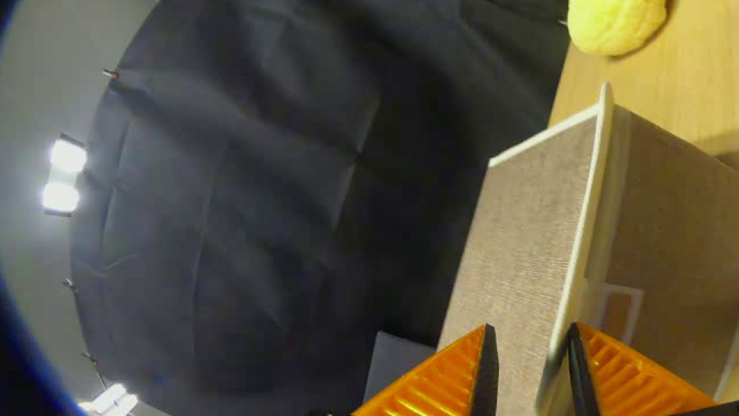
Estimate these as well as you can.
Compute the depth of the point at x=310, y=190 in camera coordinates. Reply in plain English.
The distance from the camera to the point at x=310, y=190 is 1058 mm.
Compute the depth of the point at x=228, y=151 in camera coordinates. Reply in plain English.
The distance from the camera to the point at x=228, y=151 is 1062 mm.
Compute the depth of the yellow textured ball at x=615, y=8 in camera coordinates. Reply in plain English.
The distance from the camera to the yellow textured ball at x=615, y=8 is 336 mm.
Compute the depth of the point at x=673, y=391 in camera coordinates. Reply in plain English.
The distance from the camera to the point at x=673, y=391 is 66 mm.
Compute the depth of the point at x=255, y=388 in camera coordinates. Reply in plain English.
The distance from the camera to the point at x=255, y=388 is 1123 mm.
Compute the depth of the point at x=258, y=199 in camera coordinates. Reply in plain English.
The distance from the camera to the point at x=258, y=199 is 1066 mm.
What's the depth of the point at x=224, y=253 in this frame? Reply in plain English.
The point at x=224, y=253 lies at roughly 1081 mm from the camera.
